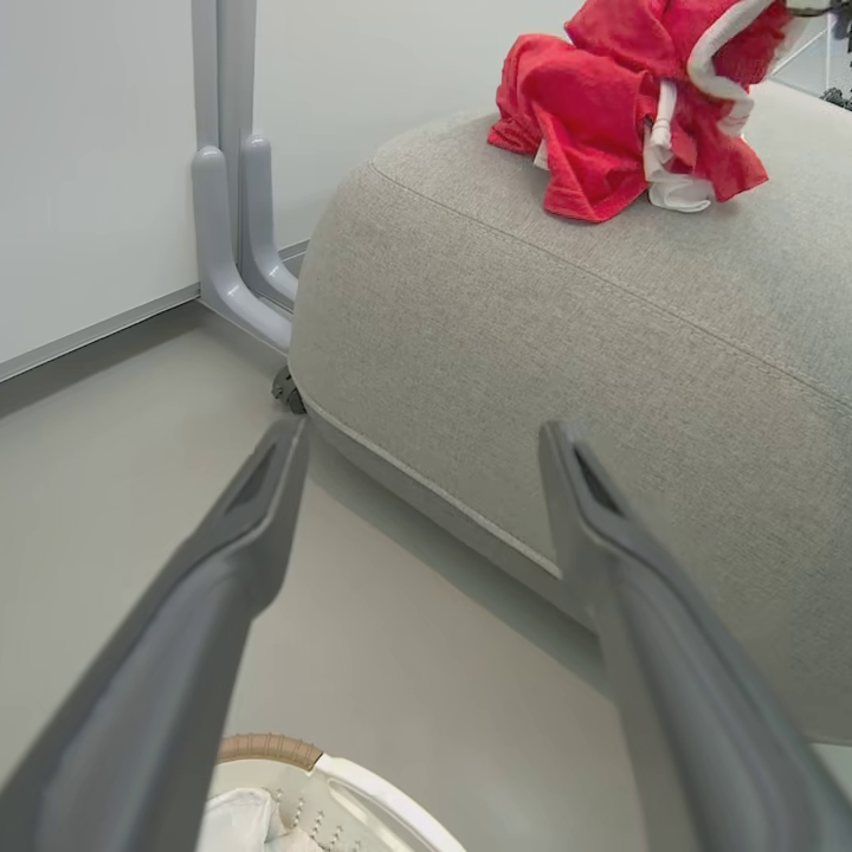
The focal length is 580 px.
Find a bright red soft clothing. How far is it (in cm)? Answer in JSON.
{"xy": [619, 129], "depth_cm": 36.9}
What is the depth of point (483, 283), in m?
0.385
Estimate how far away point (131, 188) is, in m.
0.560
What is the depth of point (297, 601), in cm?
50.4
